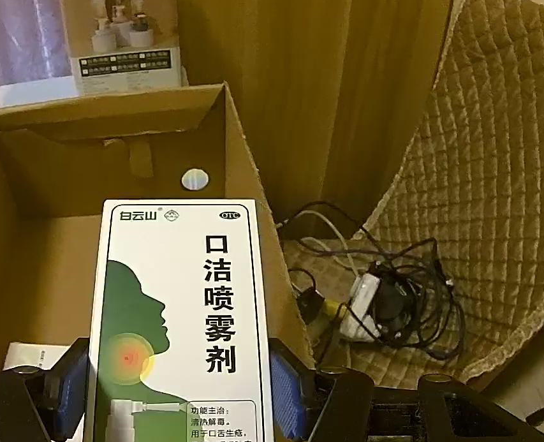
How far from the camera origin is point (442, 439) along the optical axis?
0.07 metres

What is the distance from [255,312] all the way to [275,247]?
0.12 m

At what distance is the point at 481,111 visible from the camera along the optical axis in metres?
0.65

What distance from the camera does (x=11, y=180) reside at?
39.4 cm

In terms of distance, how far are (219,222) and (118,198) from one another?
0.31 metres

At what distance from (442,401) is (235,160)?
1.013ft

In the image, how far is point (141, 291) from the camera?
135mm

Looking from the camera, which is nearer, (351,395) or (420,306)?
(351,395)

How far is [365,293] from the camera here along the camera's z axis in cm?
72.0

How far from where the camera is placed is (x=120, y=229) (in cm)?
14.6

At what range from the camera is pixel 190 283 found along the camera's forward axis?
0.14 m

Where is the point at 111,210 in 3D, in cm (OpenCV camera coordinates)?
(-5.2, -0.3, 15.0)

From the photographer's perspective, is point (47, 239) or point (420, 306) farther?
point (420, 306)

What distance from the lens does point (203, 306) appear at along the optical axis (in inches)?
5.31

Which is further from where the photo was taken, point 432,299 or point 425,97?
point 425,97

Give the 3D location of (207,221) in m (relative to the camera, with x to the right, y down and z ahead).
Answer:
(-0.021, 0.000, 0.152)

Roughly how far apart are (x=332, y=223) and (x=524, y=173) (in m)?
0.49
